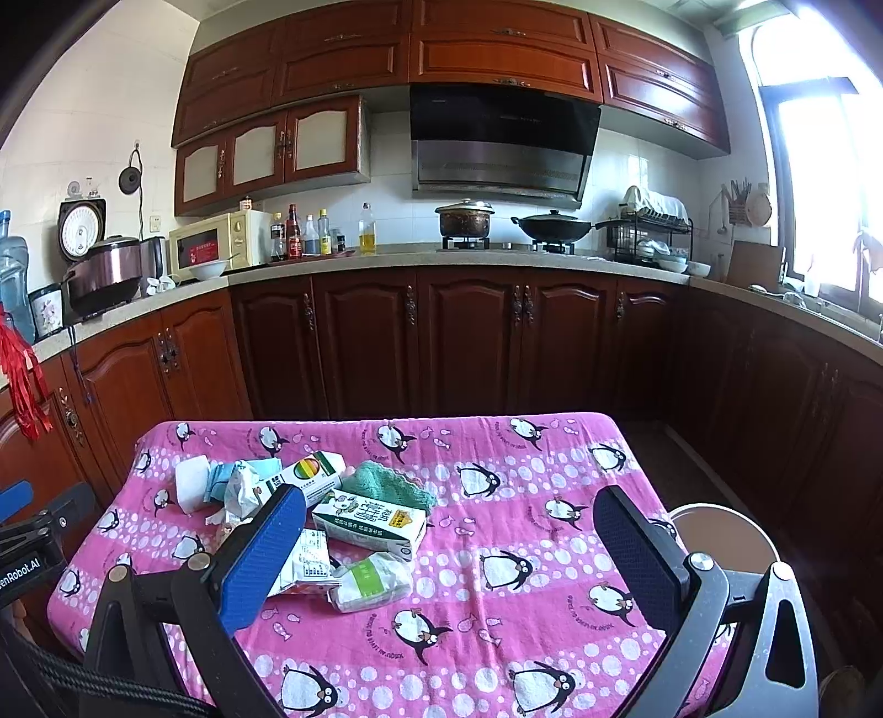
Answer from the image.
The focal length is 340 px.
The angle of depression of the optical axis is 19°.
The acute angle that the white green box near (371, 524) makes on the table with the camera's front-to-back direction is 75°.
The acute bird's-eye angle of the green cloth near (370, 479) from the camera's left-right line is 19°.
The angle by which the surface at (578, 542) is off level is 0°.
